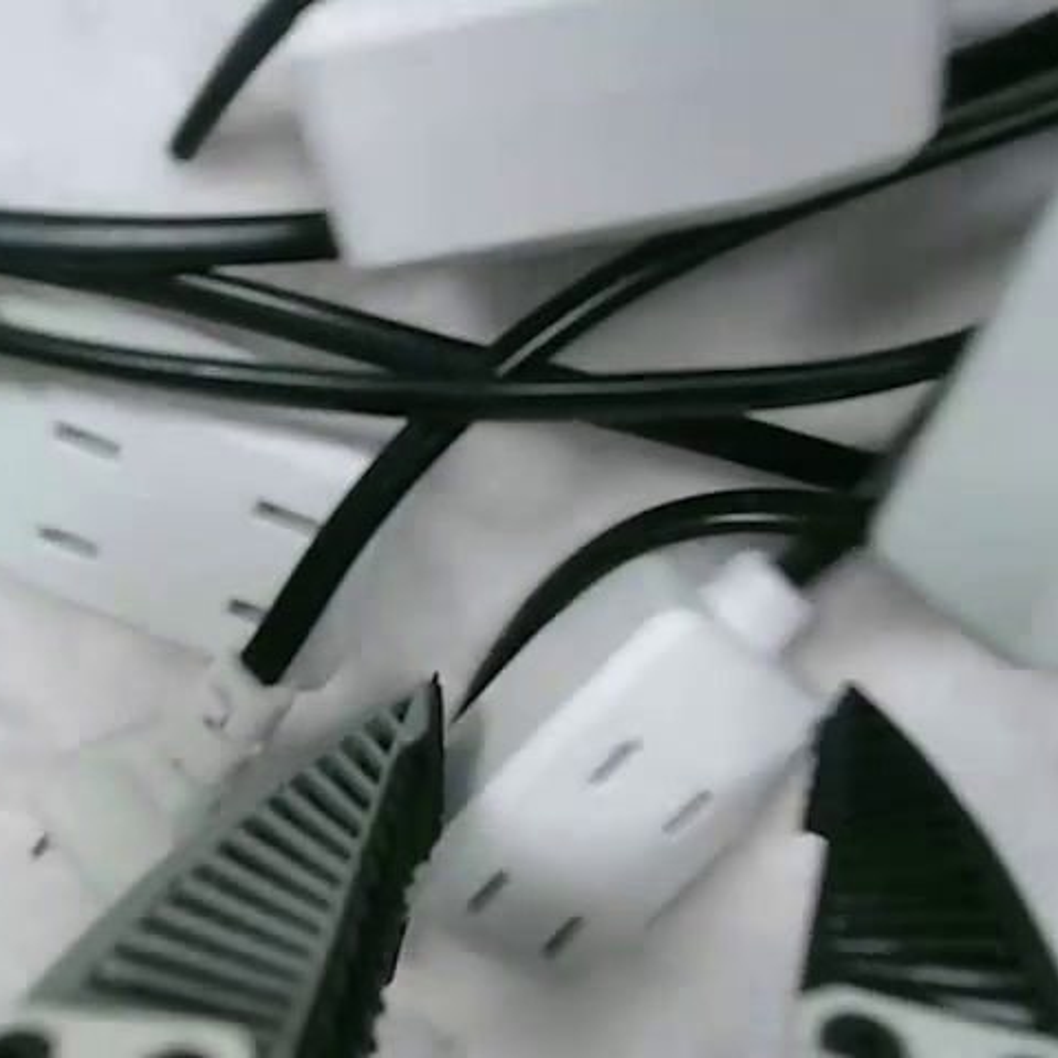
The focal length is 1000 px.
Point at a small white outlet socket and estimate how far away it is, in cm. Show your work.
Position in the image: (602, 805)
Endpoints: (480, 941), (807, 613)
Size in the image = sqrt((807 - 480)**2 + (941 - 613)**2) = 463 px
Actual size ~ 5.9 cm
Distance = focal length * actual size / size in the image = 1000 * 5.9 / 463 = 12.7 cm
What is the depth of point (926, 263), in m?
0.107
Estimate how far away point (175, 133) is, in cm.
10.4
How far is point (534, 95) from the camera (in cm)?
7.7
